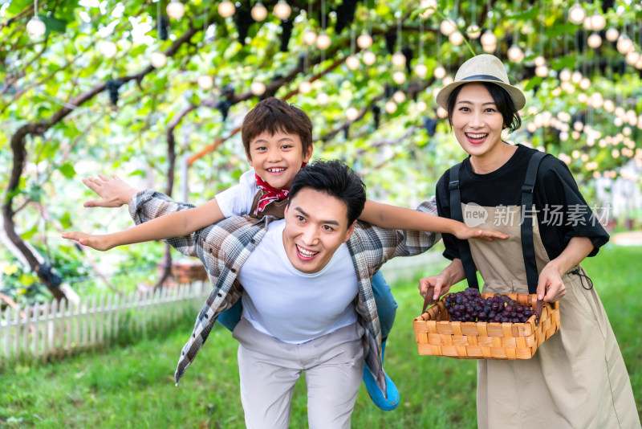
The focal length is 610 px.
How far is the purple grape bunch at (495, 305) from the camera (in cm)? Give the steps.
Endpoints: (444, 304), (532, 306)
True size ≈ 31.9 cm
Size in pixels = √((532 - 444)² + (306 - 304)²) = 88 px
Depth = focal length · true size / size in pixels = 610 · 31.9 / 88 = 221.1 cm
